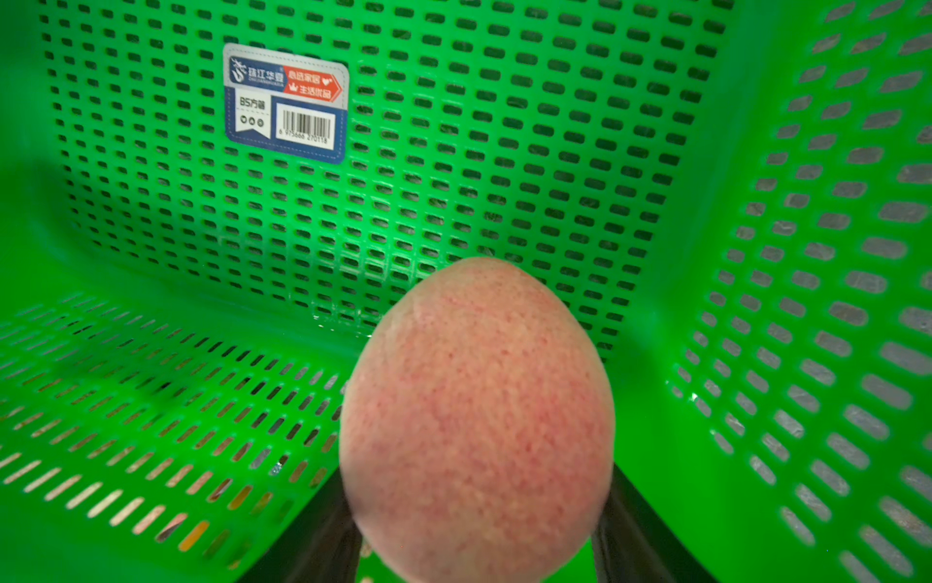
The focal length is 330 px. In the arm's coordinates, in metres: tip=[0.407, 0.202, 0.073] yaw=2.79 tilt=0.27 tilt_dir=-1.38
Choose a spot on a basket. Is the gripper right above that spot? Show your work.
Basket: pixel (503, 176)
Where the gripper would land: (490, 372)
Gap right in the picture ≈ 0.004 m
Gap up in the picture ≈ 0.080 m
Picture right, in the arm's axes = (cos(yaw), sin(yaw)) = (cos(2.79), sin(2.79)) = (-0.939, 0.344)
Picture up, in the arm's axes = (-sin(yaw), cos(yaw)) = (-0.344, -0.939)
Move = gap right × picture right + gap up × picture up = 0.004 × (-0.939, 0.344) + 0.080 × (-0.344, -0.939) = (-0.031, -0.074) m
Goal = tip + move = (0.407, 0.202) + (-0.031, -0.074) = (0.376, 0.128) m
Length of the move = √((-0.031)² + (-0.074)²) = 0.080 m
Lined up (within 0.02 m)? 0.080 ≥ 0.02, so no
